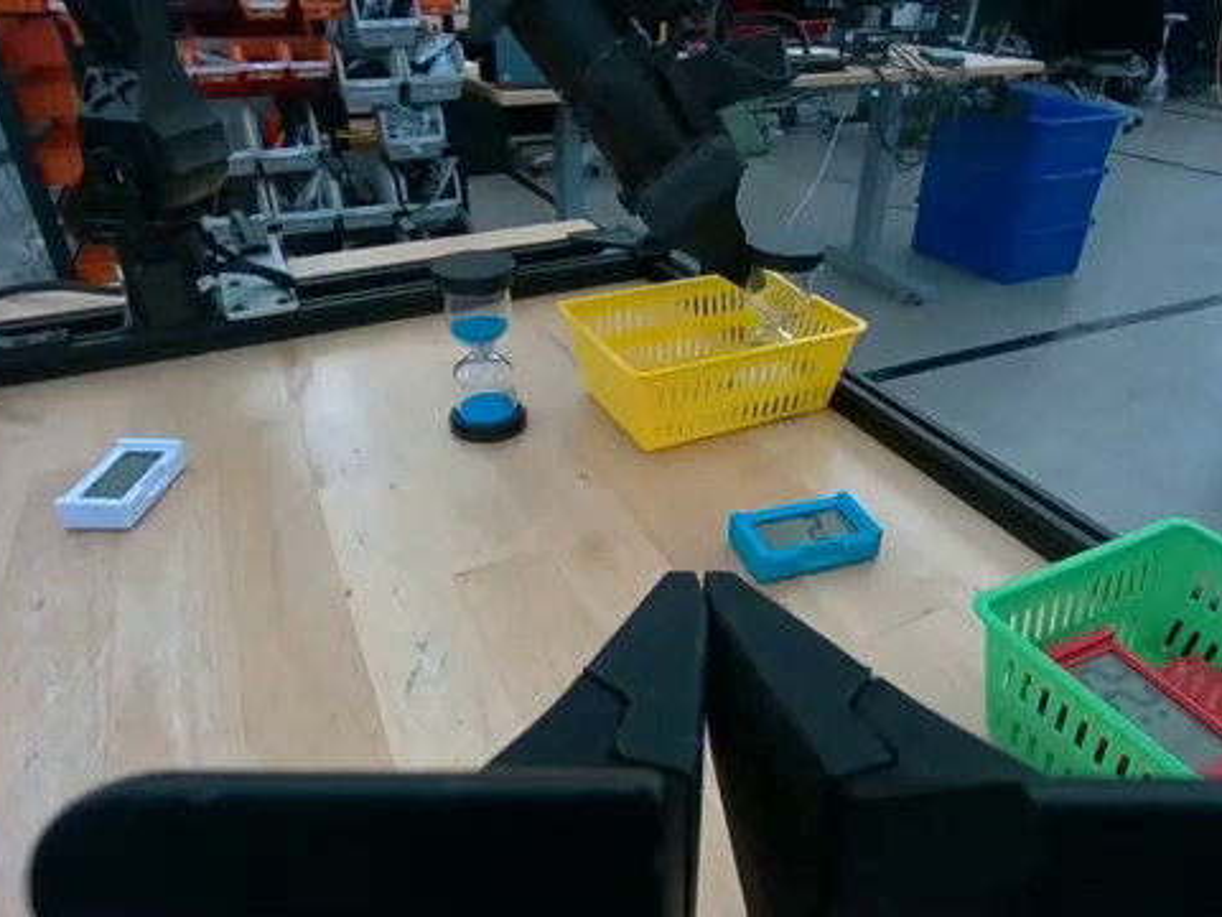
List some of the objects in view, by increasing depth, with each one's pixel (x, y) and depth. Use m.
blue digital timer: [813, 536]; 0.382 m
white digital timer: [131, 477]; 0.421 m
blue sand hourglass: [487, 408]; 0.478 m
yellow plastic basket: [670, 362]; 0.545 m
gray storage bin: [360, 95]; 1.887 m
gray storage bin: [406, 133]; 1.960 m
gray storage bin: [444, 207]; 2.067 m
gray storage bin: [372, 174]; 2.074 m
blue plastic crate: [1039, 131]; 2.523 m
blue plastic crate: [996, 197]; 2.708 m
blue plastic crate: [955, 238]; 2.896 m

